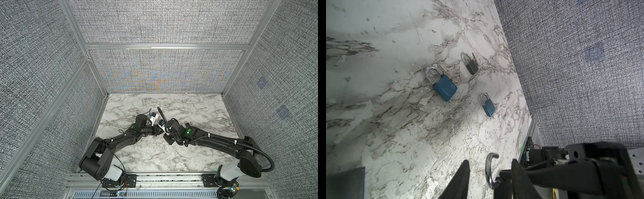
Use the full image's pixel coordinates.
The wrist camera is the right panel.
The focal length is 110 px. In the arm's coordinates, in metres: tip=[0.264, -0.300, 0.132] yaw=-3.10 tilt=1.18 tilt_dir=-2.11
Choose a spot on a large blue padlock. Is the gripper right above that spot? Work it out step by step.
Large blue padlock: pixel (444, 88)
Going straight down, the gripper lands at: (419, 161)
Gap right in the picture ≈ 0.010 m
Gap up in the picture ≈ 0.114 m
Picture right, in the arm's axes = (cos(yaw), sin(yaw)) = (cos(-3.10), sin(-3.10)) = (-0.999, -0.042)
Picture up, in the arm's axes = (-sin(yaw), cos(yaw)) = (0.042, -0.999)
Move = gap right × picture right + gap up × picture up = 0.010 × (-0.999, -0.042) + 0.114 × (0.042, -0.999) = (-0.005, -0.114) m
New position = tip + move = (0.264, -0.300) + (-0.005, -0.114) = (0.259, -0.414) m
Length of the move = √((-0.005)² + (-0.114)²) = 0.114 m
Lined up (within 0.02 m)? 0.114 ≥ 0.02, so no
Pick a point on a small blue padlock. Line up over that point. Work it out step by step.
Small blue padlock: pixel (488, 106)
Going straight down, the gripper lands at: (419, 161)
Gap right in the picture ≈ 0.145 m
Gap up in the picture ≈ 0.122 m
Picture right, in the arm's axes = (cos(yaw), sin(yaw)) = (cos(-3.10), sin(-3.10)) = (-0.999, -0.042)
Picture up, in the arm's axes = (-sin(yaw), cos(yaw)) = (0.042, -0.999)
Move = gap right × picture right + gap up × picture up = 0.145 × (-0.999, -0.042) + 0.122 × (0.042, -0.999) = (-0.140, -0.128) m
New position = tip + move = (0.264, -0.300) + (-0.140, -0.128) = (0.124, -0.428) m
Length of the move = √((-0.140)² + (-0.128)²) = 0.190 m
Lined up before the move (within 0.02 m)? 0.190 ≥ 0.02, so no
